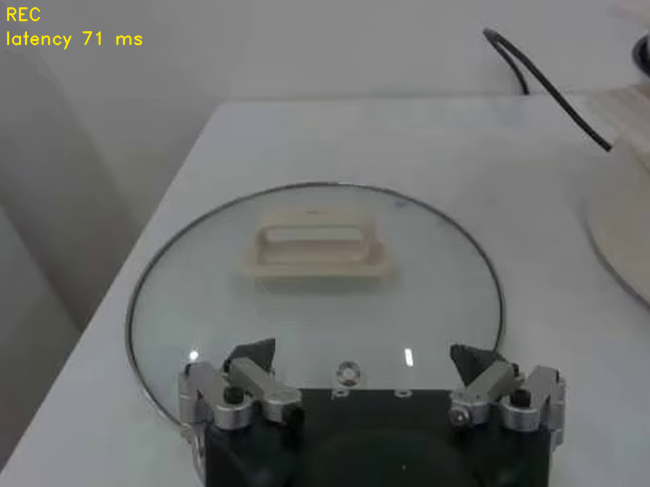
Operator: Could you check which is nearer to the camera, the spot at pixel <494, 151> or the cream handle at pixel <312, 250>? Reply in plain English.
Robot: That's the cream handle at pixel <312, 250>.
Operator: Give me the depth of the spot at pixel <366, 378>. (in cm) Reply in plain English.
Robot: The spot at pixel <366, 378> sits about 26.7 centimetres away.
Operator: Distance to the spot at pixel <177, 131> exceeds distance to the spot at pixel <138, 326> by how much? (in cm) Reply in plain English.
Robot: It's 33.8 centimetres farther away.
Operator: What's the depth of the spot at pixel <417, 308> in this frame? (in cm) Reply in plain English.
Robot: I'd estimate 30.4 centimetres.
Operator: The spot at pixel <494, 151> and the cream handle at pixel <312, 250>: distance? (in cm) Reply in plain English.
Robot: Roughly 28.3 centimetres in a straight line.
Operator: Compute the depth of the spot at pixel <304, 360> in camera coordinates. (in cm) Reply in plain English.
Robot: 27.8 centimetres from the camera.
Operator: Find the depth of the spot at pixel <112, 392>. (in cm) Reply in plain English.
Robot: 27.5 centimetres, roughly.
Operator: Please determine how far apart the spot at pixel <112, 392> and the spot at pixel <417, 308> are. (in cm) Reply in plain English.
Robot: My estimate is 20.5 centimetres.
